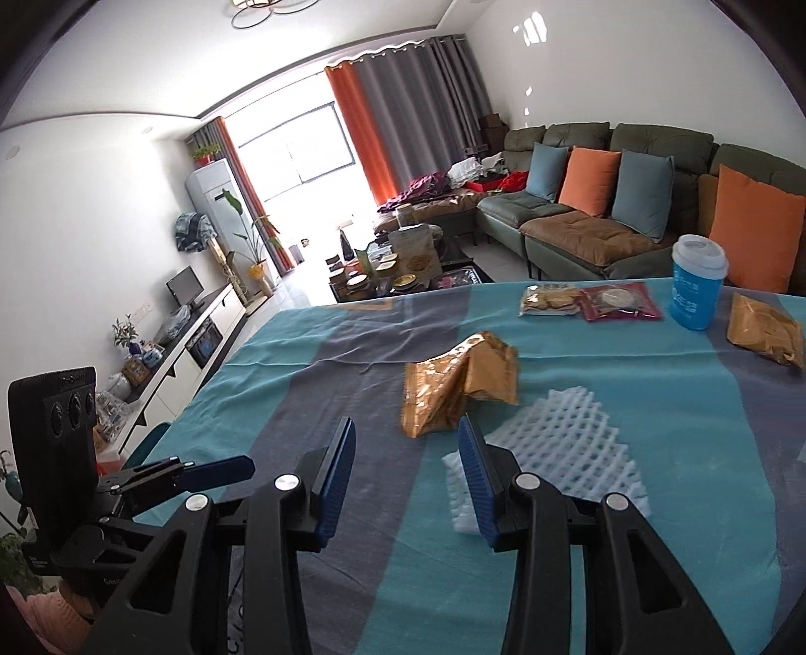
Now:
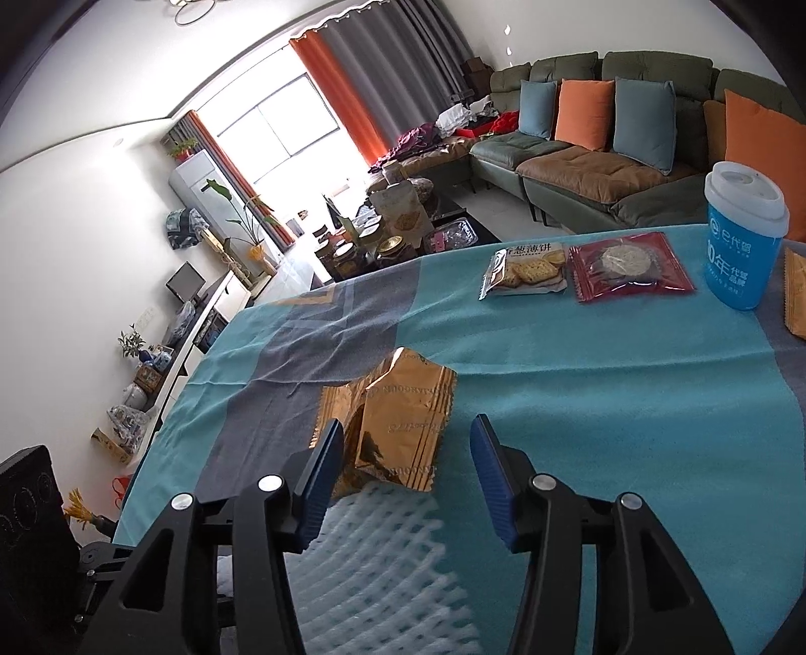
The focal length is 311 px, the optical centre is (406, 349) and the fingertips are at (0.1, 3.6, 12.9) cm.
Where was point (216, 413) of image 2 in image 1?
[273, 387]
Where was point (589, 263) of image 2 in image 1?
[593, 298]
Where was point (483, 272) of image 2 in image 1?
[520, 299]
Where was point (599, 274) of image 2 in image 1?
[600, 305]
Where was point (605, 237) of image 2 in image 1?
[604, 283]
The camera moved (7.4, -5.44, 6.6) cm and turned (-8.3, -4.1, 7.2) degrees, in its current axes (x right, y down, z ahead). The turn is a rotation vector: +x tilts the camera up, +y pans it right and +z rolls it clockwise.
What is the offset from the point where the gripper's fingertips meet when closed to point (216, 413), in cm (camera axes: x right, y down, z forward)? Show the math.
In image 1: (273, 387)
Lens distortion: too large to triangulate
Depth by eye ≈ 26.6 cm
Right of the camera ≈ -19.1 cm
Down from the camera ≈ 6.5 cm
Offset = (right, down, depth) - fingertips = (-19.1, 6.5, 26.6) - (0.1, 3.6, 12.9) = (-19.2, 2.9, 13.7) cm
If I closed now, would that point be between the fingertips? no
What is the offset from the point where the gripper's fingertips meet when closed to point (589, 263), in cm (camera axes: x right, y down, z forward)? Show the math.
In image 1: (593, 298)
Lens distortion: too large to triangulate
Depth by eye ≈ 17.5 cm
Right of the camera ≈ 12.2 cm
Down from the camera ≈ -5.7 cm
Offset = (right, down, depth) - fingertips = (12.2, -5.7, 17.5) - (0.1, 3.6, 12.9) = (12.1, -9.3, 4.6) cm
If I closed now, would that point be between the fingertips? no
